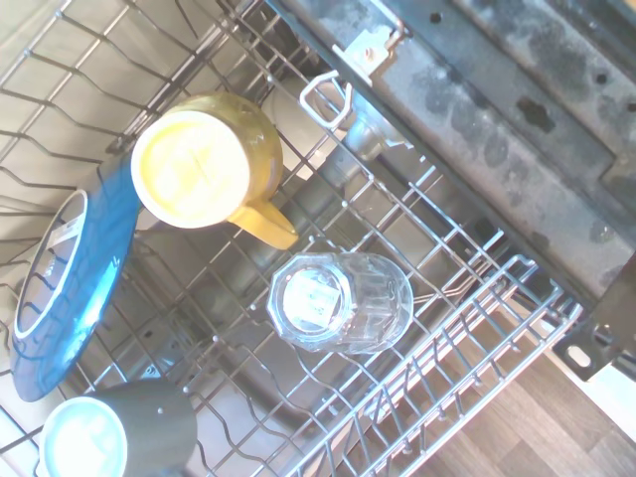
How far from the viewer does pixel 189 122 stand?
15.68 inches

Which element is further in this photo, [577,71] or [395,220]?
[395,220]

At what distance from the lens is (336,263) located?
1.321 feet

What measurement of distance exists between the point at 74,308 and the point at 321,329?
181 mm

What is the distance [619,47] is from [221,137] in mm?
241

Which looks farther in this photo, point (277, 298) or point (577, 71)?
point (277, 298)

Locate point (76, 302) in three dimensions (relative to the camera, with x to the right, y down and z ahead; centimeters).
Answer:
(-17.9, 4.3, 43.0)

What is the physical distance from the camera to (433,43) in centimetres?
28.5

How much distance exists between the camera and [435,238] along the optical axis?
49.3 centimetres

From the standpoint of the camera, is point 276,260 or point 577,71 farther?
point 276,260

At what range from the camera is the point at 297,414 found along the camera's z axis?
54.6 centimetres

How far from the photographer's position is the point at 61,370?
423 mm

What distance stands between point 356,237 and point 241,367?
15.9 cm

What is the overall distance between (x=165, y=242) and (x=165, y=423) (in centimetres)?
16.4

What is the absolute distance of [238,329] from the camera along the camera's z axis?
21.40 inches

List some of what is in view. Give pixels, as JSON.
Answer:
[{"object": "clear glass", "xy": [340, 303]}]

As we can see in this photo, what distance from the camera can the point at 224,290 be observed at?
1.784 ft

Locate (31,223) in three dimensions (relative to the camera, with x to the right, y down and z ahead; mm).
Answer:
(-269, -17, 548)
